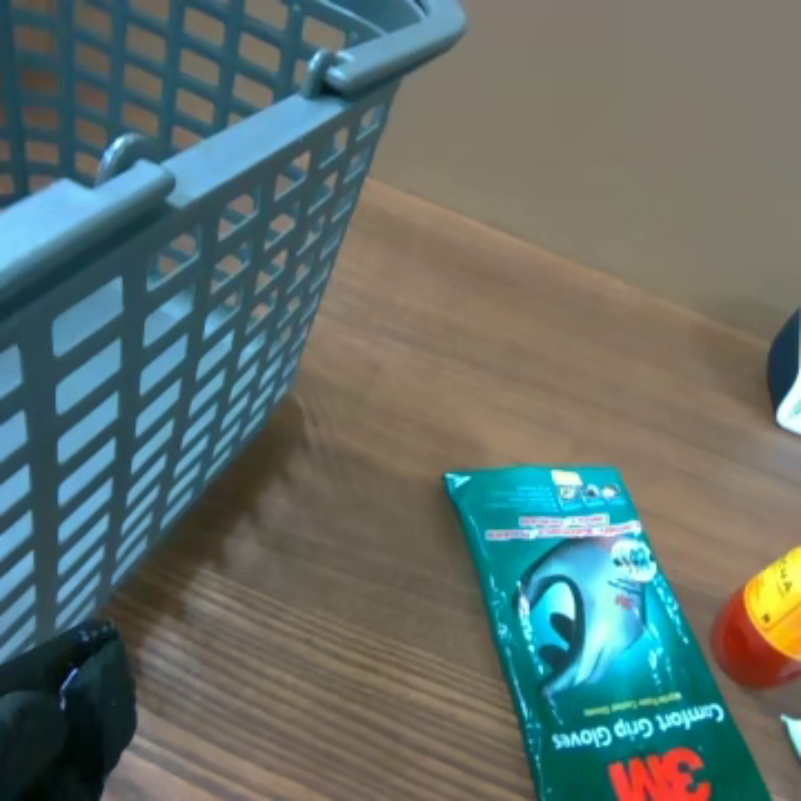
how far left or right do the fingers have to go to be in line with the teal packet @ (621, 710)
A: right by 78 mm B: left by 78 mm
A: right by 78 mm
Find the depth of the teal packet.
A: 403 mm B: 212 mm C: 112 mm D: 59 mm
A: 403 mm
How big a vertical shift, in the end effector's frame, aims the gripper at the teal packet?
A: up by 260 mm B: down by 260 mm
B: down by 260 mm
